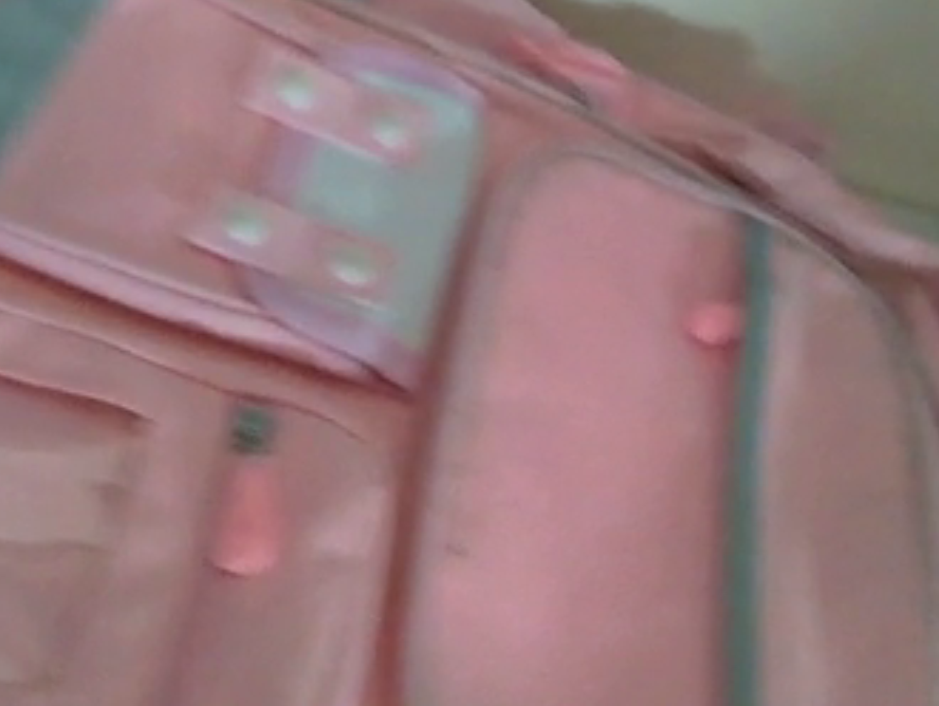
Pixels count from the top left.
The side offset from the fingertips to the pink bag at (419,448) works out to 0.7 in to the left.
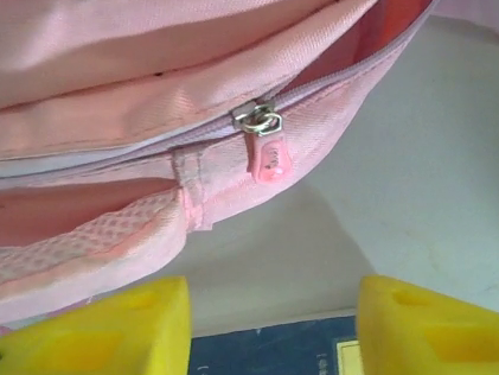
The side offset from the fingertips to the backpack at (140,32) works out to 1.2 in to the left.
